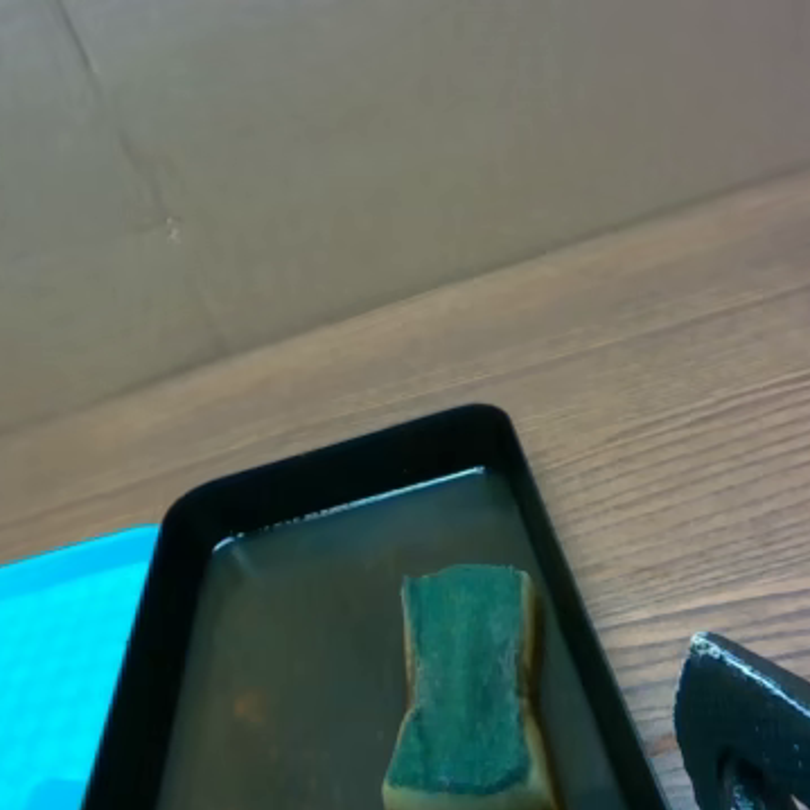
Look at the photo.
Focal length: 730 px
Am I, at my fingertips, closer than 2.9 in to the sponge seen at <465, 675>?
No.
